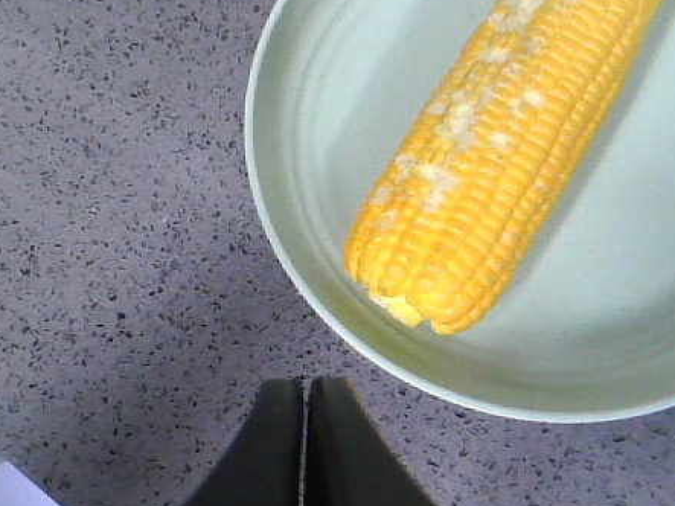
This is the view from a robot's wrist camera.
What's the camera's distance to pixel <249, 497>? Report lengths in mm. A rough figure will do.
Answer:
around 82 millimetres
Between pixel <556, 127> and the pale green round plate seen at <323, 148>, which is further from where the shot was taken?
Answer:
the pale green round plate seen at <323, 148>
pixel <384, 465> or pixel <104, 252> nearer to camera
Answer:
pixel <384, 465>
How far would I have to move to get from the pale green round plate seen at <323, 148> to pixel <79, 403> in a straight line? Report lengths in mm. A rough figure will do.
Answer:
around 121 millimetres
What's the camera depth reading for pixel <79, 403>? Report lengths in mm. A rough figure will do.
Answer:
around 257 millimetres
